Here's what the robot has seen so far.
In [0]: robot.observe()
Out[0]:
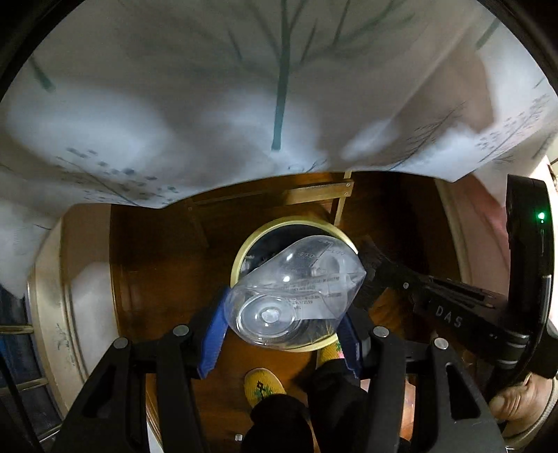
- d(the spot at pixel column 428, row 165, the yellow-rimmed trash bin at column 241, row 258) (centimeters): 29
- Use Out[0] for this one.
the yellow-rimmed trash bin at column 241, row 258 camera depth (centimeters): 35
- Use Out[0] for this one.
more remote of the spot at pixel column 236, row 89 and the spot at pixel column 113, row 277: spot at pixel column 113, row 277
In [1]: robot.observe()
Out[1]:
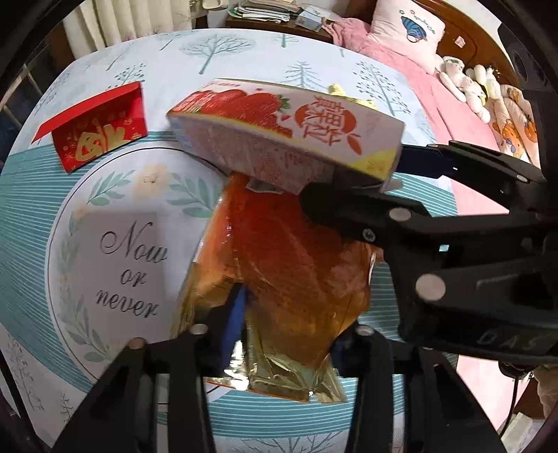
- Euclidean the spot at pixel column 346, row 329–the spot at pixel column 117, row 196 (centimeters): 17
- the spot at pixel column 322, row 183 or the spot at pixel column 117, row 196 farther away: spot at pixel column 117, row 196
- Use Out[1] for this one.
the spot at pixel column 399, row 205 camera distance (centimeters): 6
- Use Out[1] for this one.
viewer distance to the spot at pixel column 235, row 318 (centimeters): 9
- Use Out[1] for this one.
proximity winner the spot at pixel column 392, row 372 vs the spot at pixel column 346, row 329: spot at pixel column 392, row 372
